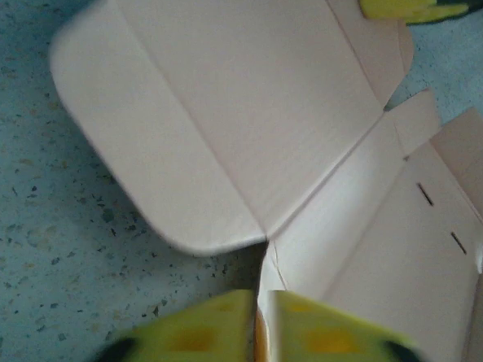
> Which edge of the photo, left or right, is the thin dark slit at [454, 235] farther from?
Left.
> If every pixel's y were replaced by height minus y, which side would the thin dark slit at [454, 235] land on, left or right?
Right.
